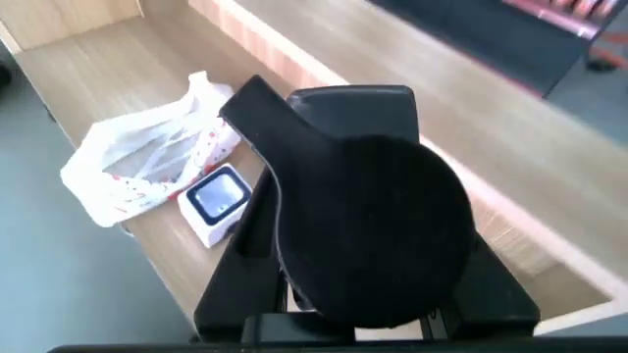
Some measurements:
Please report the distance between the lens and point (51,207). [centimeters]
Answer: I'd say 128.6 cm.
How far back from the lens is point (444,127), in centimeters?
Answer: It's roughly 37.1 cm from the lens.
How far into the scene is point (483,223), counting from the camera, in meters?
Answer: I'd estimate 0.532 m.
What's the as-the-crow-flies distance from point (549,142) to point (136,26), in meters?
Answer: Straight line: 0.996 m.
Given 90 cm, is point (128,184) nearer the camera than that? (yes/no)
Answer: yes
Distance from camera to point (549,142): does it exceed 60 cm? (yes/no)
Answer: no
